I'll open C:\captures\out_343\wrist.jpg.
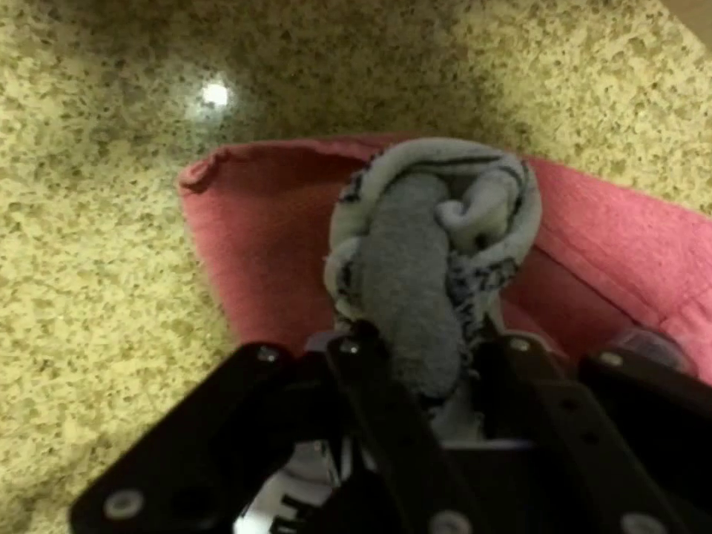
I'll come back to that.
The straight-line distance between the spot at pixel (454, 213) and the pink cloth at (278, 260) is 0.10 metres.
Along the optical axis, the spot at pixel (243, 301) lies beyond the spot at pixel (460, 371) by 0.09 metres.
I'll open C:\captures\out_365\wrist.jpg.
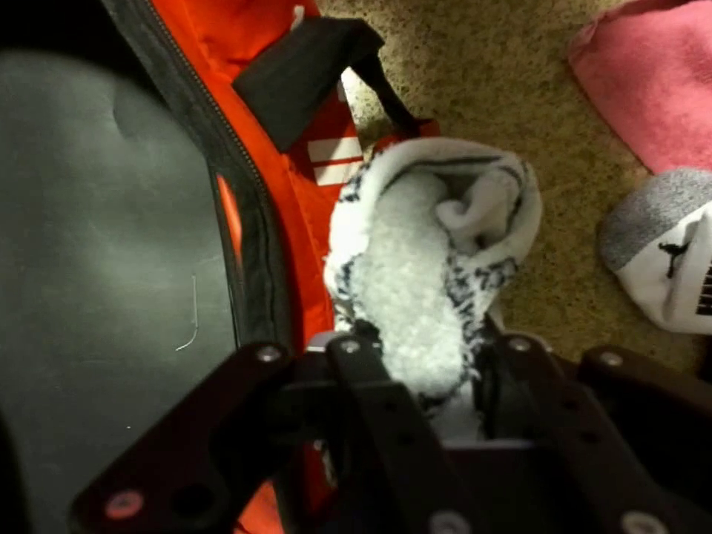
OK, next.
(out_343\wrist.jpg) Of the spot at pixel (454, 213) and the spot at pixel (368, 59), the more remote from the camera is the spot at pixel (368, 59).
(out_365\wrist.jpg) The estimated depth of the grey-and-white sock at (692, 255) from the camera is 0.32 metres.
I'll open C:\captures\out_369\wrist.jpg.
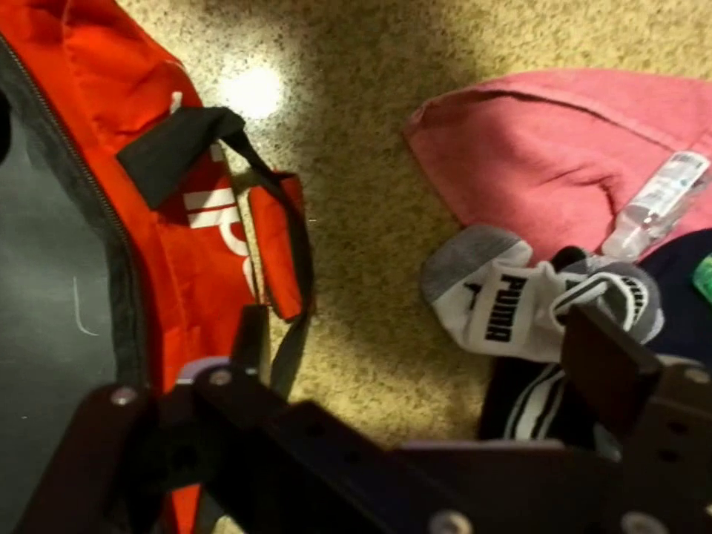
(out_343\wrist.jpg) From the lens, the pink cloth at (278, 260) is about 0.23 metres away.
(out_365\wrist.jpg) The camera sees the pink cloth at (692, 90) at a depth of 0.33 metres.
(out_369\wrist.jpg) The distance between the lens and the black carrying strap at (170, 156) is 0.29 metres.
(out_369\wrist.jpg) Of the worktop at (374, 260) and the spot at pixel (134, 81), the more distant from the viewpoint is the worktop at (374, 260).
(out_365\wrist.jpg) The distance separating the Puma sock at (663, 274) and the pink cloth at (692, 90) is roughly 0.11 metres.
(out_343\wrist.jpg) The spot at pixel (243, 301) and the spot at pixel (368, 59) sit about 0.12 metres from each other.
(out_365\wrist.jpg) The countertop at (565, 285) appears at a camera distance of 0.35 metres.
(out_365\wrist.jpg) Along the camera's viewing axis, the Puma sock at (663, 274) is 0.34 metres out.
